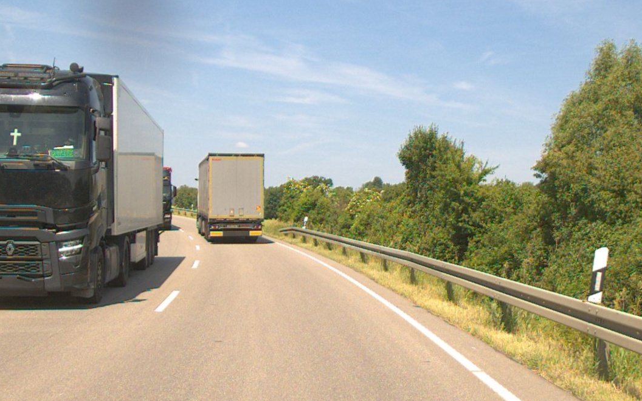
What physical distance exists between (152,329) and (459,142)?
29.5 metres

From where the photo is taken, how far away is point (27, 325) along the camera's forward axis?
530 inches

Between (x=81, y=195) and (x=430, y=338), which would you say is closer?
(x=430, y=338)

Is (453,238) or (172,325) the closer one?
(172,325)

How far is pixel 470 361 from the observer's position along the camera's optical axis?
411 inches

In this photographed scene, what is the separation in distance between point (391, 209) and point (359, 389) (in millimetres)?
40872

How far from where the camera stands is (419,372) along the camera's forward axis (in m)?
9.57

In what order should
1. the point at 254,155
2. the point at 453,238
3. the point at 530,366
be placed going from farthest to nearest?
the point at 254,155 → the point at 453,238 → the point at 530,366

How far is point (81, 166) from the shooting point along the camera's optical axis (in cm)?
1658

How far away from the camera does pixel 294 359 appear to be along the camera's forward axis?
10431 mm

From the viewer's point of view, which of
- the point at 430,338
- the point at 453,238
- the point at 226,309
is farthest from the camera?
the point at 453,238

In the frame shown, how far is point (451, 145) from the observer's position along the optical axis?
41.5 m

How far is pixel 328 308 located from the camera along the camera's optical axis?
16.0 m

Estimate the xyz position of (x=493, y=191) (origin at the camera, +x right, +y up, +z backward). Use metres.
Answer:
(6.42, 0.32, -36.70)

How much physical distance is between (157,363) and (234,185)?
3403 centimetres

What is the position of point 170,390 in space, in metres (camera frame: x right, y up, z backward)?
(-1.32, -1.60, -8.59)

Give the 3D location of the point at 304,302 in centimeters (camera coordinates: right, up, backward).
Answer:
(-28, -170, -1710)

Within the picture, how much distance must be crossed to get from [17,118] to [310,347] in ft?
26.8

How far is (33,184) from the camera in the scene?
1660cm

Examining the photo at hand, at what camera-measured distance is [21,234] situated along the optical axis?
16.5 m

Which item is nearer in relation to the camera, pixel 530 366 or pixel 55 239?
pixel 530 366

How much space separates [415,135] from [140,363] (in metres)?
33.0

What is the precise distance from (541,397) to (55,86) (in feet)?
36.8
